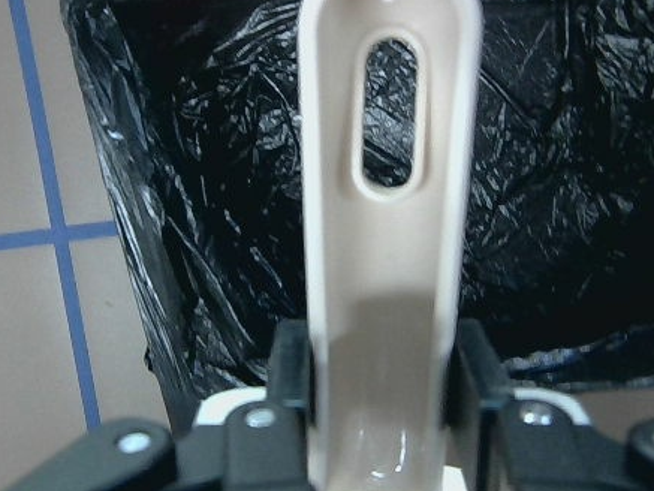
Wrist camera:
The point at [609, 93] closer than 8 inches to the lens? No.
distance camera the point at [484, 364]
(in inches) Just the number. 5.3
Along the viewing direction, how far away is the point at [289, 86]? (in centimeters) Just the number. 35.7
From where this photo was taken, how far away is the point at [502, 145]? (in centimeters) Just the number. 37.0
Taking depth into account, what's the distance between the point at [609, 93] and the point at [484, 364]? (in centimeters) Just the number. 27.0
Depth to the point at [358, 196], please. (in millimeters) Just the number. 145
